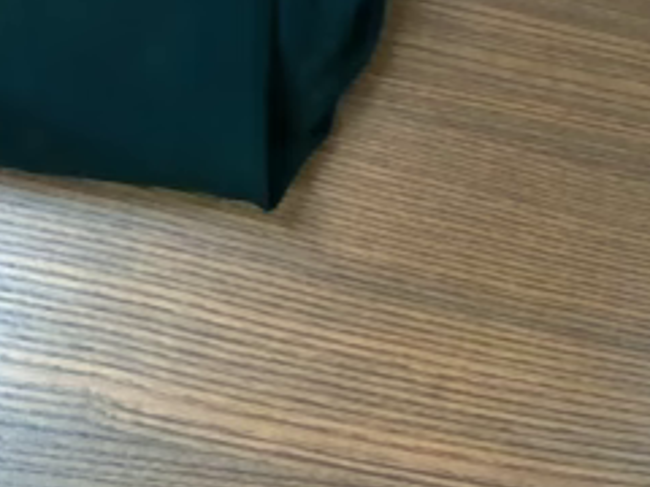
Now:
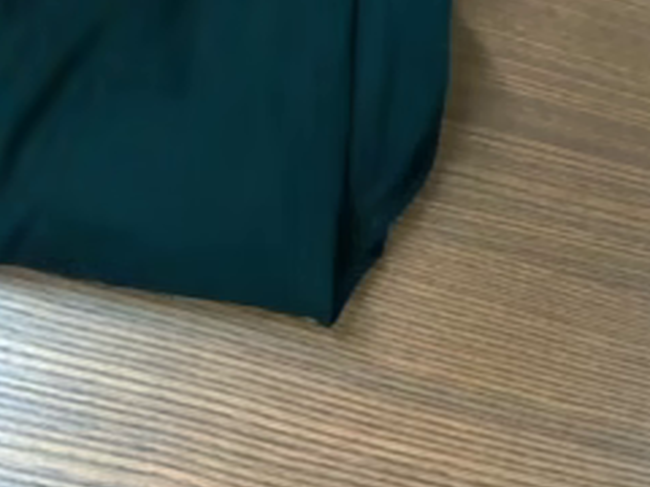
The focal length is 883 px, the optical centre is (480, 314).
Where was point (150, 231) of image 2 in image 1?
[59, 107]
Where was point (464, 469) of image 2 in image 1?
[426, 361]
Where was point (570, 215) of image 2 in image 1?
[535, 88]
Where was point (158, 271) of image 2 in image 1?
[75, 154]
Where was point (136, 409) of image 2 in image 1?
[71, 307]
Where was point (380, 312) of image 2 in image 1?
[330, 197]
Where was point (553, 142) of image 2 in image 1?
[516, 8]
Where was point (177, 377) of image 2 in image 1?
[112, 272]
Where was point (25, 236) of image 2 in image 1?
out of view
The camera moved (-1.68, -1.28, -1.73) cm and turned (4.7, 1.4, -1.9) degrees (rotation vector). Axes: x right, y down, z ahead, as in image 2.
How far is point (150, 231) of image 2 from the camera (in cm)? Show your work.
Match in image 1: (59, 107)
Lens distortion: small
With the camera's turn undone = (59, 107) rotated by (-4.7, -1.4, 1.9) degrees = (45, 166)
Disparity in x = 45 - 150 = -105 px
Pixels from centre = 45 - 480 = -435 px
Depth = (focal length · move right - pixels from centre · move ahead) / disparity = (883 · (-1.68) - (-435) · (-1.73)) / (-105) = (-1483.44 - 752.55) / (-105) = -2235.99 / (-105) = 21.3 cm
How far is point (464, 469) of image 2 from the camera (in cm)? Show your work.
Match in image 1: (426, 361)
Lens distortion: small
With the camera's turn undone = (426, 361) rotated by (-4.7, -1.4, 1.9) degrees = (401, 432)
Disparity in x = 401 - 464 = -63 px
Pixels from centre = 401 - 480 = -79 px
Depth = (focal length · move right - pixels from centre · move ahead) / disparity = (883 · (-1.68) - (-79) · (-1.73)) / (-63) = (-1483.44 - 136.67) / (-63) = -1620.11 / (-63) = 25.7 cm
